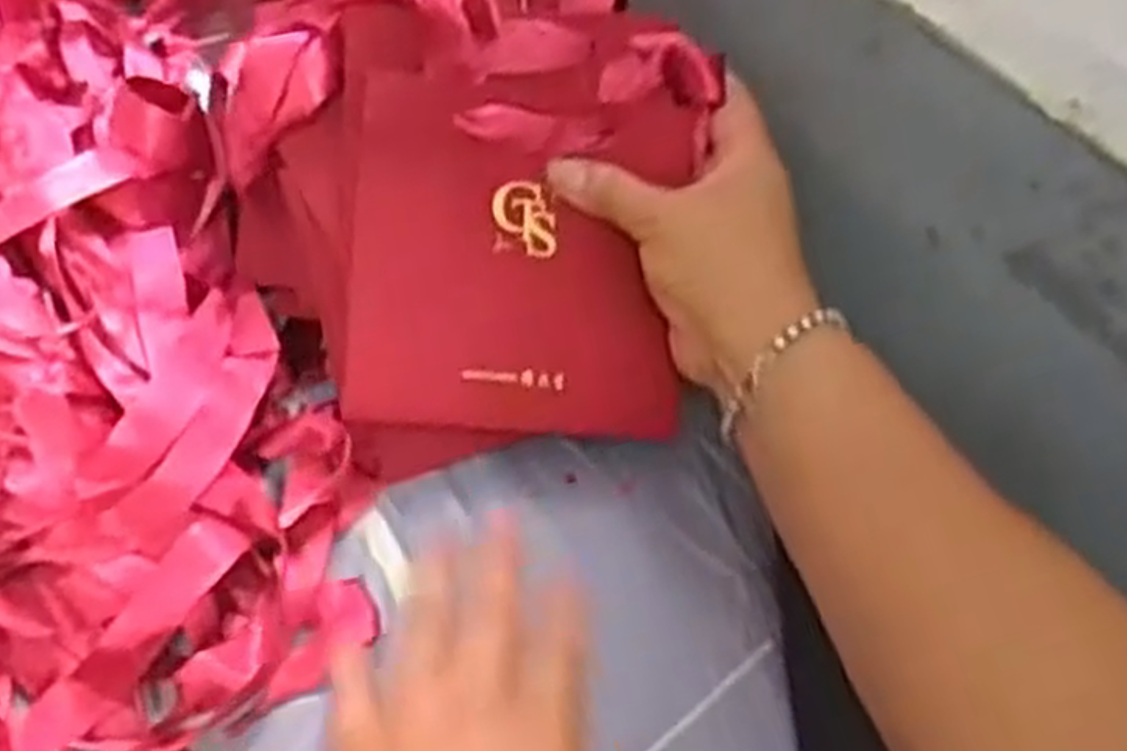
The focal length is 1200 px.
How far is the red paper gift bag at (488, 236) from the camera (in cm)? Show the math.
Opposite edges: (525, 22), (525, 437)
Physical size ≈ 17.1 cm
Size in the image = 437 - 22 = 415 px
Distance = focal length × physical size / size in the image = 1200 × 17.1 / 415 = 49.4 cm
